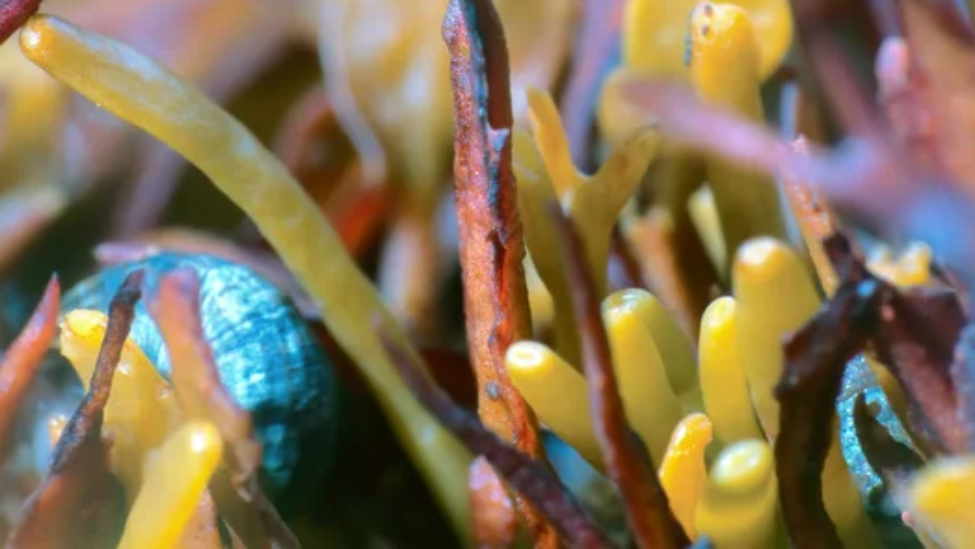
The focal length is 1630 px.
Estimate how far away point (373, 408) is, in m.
0.05
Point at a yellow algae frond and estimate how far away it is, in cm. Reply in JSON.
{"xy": [270, 214], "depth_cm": 4.8}
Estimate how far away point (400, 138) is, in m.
0.07
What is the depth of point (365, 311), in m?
0.05
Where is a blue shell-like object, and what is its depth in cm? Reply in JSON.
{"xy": [246, 361], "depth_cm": 4.7}
